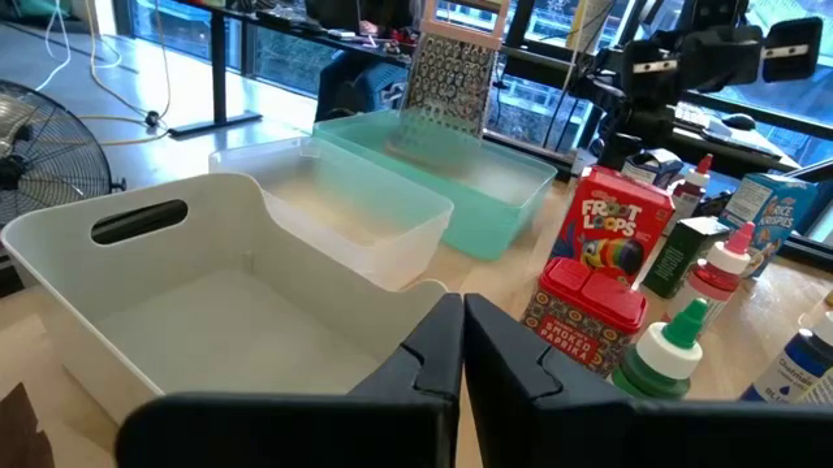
Operator: Which vertical edge of the frame is the closest one to the red-lidded jar, right or left?
Robot: right
Operator: A card covers exactly one half of the image, right or left. Which half must it be if the small green bottle at (x=652, y=375) is hidden?
Robot: right
